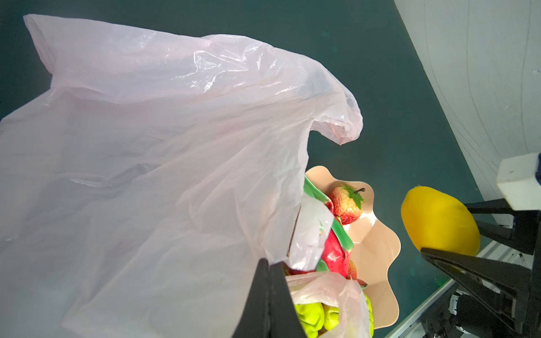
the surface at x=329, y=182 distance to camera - 0.30 m
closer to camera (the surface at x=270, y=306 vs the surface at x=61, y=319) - the surface at x=270, y=306
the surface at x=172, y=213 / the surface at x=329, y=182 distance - 0.24 m
